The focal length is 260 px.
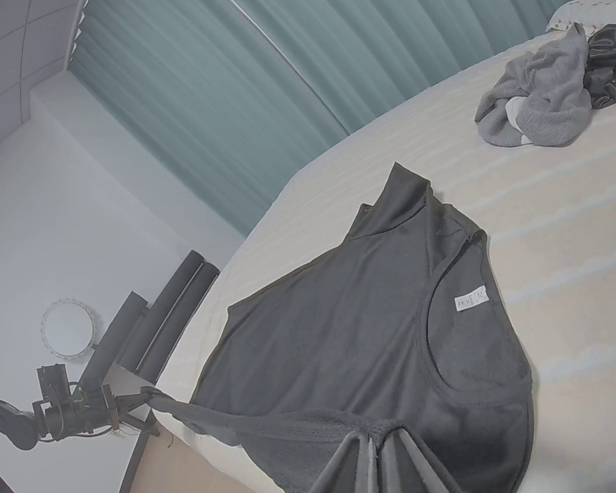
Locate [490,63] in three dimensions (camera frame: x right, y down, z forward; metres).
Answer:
(0.634, -0.736, 0.761)

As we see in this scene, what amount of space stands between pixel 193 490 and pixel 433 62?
2.567 meters

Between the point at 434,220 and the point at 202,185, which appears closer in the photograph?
the point at 434,220

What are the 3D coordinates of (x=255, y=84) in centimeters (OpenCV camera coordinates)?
(-39.3, -109.6, 171.8)

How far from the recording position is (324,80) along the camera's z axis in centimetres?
153.5

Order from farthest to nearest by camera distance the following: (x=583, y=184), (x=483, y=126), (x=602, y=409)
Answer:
(x=483, y=126) > (x=583, y=184) > (x=602, y=409)

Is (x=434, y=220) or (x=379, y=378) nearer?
(x=379, y=378)

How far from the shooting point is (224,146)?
2.175 m

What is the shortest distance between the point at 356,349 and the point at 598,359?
0.756 ft

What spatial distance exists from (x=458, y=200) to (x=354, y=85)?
146.0cm

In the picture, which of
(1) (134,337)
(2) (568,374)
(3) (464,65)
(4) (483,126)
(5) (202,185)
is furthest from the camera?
(5) (202,185)

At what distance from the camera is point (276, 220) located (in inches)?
42.28

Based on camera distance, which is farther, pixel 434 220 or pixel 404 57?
pixel 404 57

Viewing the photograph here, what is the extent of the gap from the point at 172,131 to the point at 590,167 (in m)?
2.679

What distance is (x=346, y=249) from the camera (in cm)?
44.6

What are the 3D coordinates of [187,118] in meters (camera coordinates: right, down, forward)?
(-1.008, -1.053, 2.080)

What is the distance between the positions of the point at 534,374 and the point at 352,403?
6.48 inches

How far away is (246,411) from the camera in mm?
340

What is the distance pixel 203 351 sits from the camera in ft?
2.211

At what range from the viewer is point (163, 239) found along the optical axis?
244.0cm

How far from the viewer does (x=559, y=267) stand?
16.1cm

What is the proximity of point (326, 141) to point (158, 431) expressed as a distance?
2.584 m

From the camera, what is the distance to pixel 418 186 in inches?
14.17
